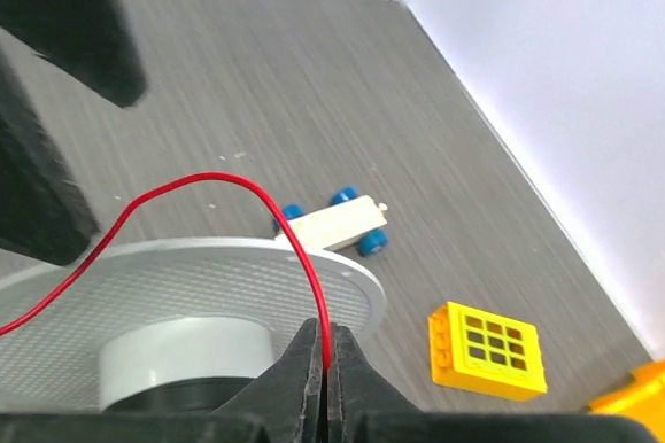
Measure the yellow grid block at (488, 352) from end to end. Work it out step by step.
Actual size ≈ 10.1 cm
Endpoints: (430, 340), (541, 363)
Size in the image = √((541 − 430)² + (363 − 340)²) = 113 px
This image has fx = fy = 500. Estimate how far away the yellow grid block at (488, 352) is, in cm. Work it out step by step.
Distance from the camera = focal length × actual size / size in the image = 500 × 10.1 / 113 = 44.7 cm
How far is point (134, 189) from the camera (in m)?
0.390
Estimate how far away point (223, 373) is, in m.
0.203
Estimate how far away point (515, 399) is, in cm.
44.3
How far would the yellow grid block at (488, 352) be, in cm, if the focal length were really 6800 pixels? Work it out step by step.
Distance from the camera = focal length × actual size / size in the image = 6800 × 10.1 / 113 = 607.8 cm
